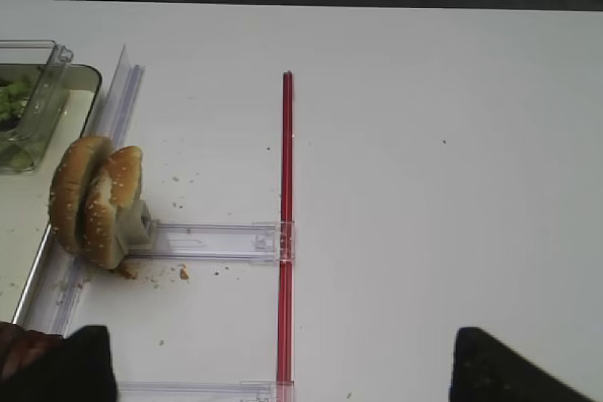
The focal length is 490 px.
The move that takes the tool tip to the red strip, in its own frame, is 0 cm to the right, 15 cm down and 19 cm forward.
